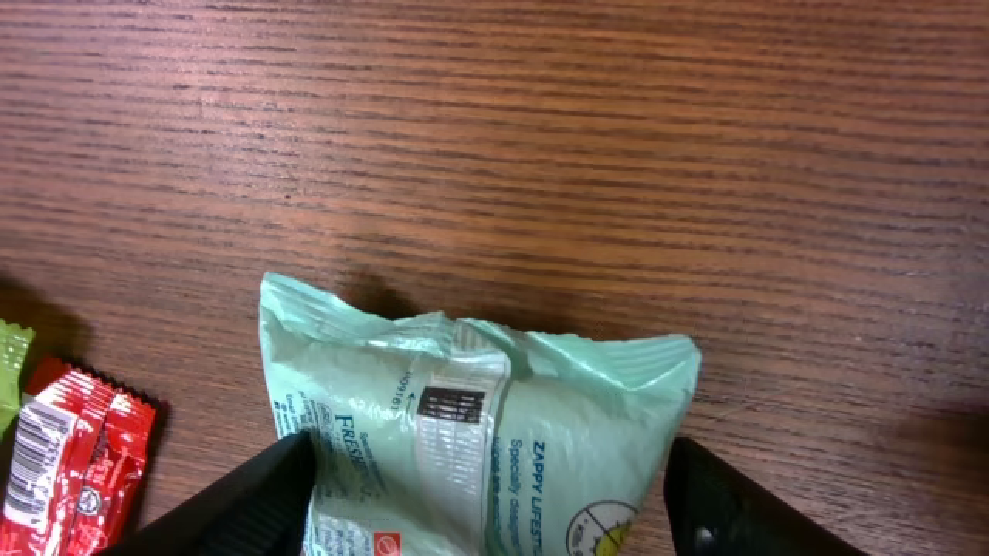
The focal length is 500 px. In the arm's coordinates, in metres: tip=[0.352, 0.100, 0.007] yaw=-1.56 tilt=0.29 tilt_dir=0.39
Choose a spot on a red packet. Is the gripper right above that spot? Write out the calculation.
Red packet: pixel (64, 414)
Going straight down, the gripper lands at: (488, 460)
Error right in the picture ≈ -0.108 m
Error up in the picture ≈ -0.005 m, ignoring height (the point only appears above the landing spot because of the viewpoint)
Picture right, in the arm's axes = (cos(yaw), sin(yaw)) = (cos(-1.56), sin(-1.56)) = (0.011, -1.000)
Picture up, in the arm's axes = (-sin(yaw), cos(yaw)) = (1.000, 0.011)
Move = error right × picture right + error up × picture up = -0.108 × (0.011, -1.000) + (-0.005) × (1.000, 0.011) = (-0.006, 0.108) m
Goal = tip + move = (0.352, 0.100) + (-0.006, 0.108) = (0.346, 0.208) m
Length of the move = √((-0.006)² + 0.108²) = 0.108 m
Lined up (within 0.02 m)? 0.108 ≥ 0.02, so no
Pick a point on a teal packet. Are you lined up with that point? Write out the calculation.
Teal packet: pixel (492, 427)
Going straight down, the gripper lands at: (488, 460)
Error right in the picture ≈ 0.003 m
Error up in the picture ≈ 0.014 m
Picture right, in the arm's axes = (cos(yaw), sin(yaw)) = (cos(-1.56), sin(-1.56)) = (0.011, -1.000)
Picture up, in the arm's axes = (-sin(yaw), cos(yaw)) = (1.000, 0.011)
Move = error right × picture right + error up × picture up = 0.003 × (0.011, -1.000) + 0.014 × (1.000, 0.011) = (0.014, -0.003) m
Goal = tip + move = (0.352, 0.100) + (0.014, -0.003) = (0.366, 0.097) m
Length of the move = √(0.014² + (-0.003)²) = 0.014 m
Lined up (within 0.02 m)? 0.014 < 0.02, so yes
